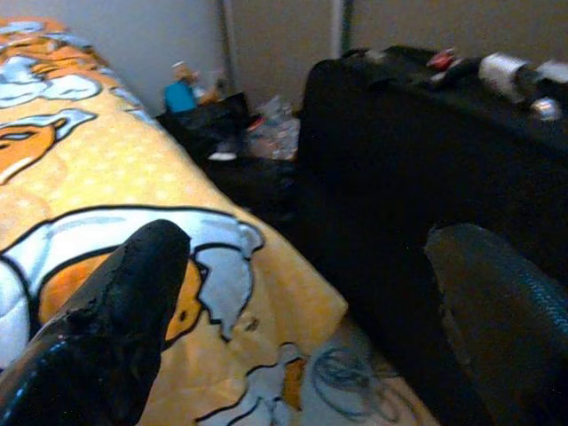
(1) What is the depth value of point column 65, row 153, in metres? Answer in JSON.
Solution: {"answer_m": 0.368}
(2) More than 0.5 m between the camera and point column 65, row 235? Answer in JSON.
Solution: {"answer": false}
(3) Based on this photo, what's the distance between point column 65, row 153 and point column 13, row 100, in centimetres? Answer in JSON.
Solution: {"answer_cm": 23.4}
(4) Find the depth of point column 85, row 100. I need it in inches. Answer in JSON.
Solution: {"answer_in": 19.7}
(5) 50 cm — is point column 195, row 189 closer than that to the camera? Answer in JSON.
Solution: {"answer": true}
